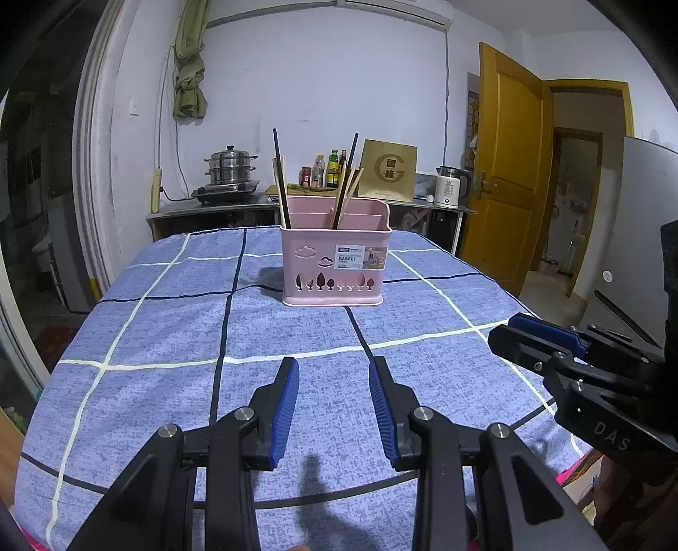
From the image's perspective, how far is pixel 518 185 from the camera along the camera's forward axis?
138.0 centimetres

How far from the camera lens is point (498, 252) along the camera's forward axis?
1.603 metres

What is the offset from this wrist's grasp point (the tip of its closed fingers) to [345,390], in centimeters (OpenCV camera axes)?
(0.9, 5.4, 10.5)

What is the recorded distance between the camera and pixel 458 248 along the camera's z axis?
5.066ft

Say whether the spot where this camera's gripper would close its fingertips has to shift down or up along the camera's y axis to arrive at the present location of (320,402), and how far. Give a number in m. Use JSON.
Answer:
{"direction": "down", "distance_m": 0.061}

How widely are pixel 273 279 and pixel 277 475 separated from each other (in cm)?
31.8

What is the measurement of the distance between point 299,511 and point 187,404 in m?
0.138

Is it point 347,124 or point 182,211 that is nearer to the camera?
point 182,211

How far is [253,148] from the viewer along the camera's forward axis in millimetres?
1421

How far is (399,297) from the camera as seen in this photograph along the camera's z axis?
1.291 ft

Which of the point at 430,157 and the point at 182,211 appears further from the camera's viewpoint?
the point at 430,157

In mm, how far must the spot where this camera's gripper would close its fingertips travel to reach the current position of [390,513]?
121

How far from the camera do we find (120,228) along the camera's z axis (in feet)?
2.772

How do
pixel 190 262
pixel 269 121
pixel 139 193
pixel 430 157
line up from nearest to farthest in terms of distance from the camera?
1. pixel 190 262
2. pixel 139 193
3. pixel 269 121
4. pixel 430 157

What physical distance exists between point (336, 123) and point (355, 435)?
5.702 feet

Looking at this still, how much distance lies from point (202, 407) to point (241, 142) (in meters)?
1.687

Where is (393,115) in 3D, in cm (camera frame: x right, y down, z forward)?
(38.8, -122.4, 141.6)

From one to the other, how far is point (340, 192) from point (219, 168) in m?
1.180

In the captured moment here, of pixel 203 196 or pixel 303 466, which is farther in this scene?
pixel 203 196

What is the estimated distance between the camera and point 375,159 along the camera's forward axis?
116.4 cm

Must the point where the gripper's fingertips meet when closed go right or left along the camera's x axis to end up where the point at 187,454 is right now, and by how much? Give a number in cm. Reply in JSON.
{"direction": "left", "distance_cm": 4.6}

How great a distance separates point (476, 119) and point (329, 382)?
213.2 cm

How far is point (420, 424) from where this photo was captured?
7.2cm

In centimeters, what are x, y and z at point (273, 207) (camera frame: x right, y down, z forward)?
(-29.9, -42.9, 117.4)

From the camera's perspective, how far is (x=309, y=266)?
1.120 ft

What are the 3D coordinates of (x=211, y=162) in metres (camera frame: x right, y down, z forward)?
(-0.673, -0.721, 1.156)

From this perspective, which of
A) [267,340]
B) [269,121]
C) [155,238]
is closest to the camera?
[267,340]
